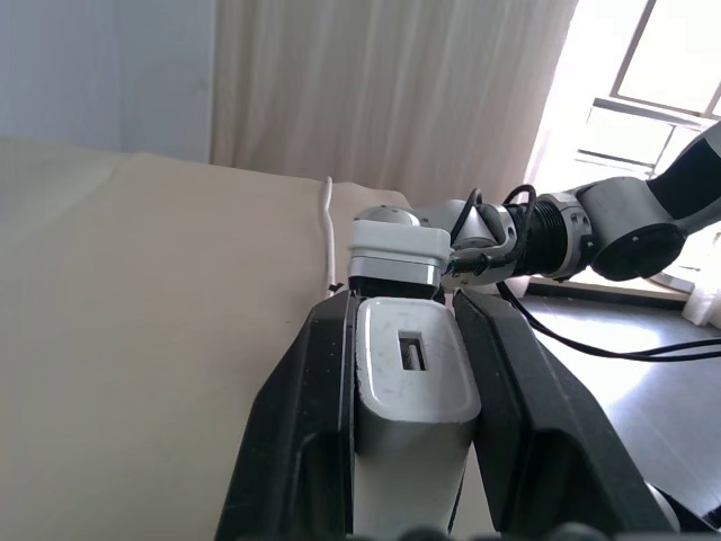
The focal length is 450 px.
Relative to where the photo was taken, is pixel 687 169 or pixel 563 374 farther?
pixel 687 169

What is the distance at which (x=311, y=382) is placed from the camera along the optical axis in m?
0.064

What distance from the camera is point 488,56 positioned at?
1341mm

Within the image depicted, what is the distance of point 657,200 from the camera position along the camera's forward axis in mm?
310

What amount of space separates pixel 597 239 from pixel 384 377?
0.289m

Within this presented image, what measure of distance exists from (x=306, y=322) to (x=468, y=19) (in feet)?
4.784

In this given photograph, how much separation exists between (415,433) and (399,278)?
8.6 centimetres

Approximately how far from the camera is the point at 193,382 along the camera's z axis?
0.884 ft

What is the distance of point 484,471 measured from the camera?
72 millimetres

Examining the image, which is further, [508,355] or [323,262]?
[323,262]

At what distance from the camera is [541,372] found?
6.6 cm

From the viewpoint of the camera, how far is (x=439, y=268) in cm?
16.1

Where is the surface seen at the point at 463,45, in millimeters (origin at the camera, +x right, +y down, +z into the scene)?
(309, -681, 1320)

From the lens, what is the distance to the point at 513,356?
6.9 cm

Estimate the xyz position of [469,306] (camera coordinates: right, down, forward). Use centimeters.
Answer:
(2.1, 0.6, 8.6)

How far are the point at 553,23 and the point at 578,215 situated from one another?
1.293m

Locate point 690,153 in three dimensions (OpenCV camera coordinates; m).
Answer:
(0.224, -0.081, 0.297)

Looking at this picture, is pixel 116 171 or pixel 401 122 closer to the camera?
pixel 116 171

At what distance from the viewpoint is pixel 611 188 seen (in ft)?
1.059

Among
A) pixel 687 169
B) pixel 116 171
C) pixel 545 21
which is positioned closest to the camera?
pixel 687 169

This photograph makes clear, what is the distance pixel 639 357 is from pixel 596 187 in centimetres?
13.8

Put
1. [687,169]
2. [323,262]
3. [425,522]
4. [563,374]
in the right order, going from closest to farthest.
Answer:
[563,374], [425,522], [687,169], [323,262]
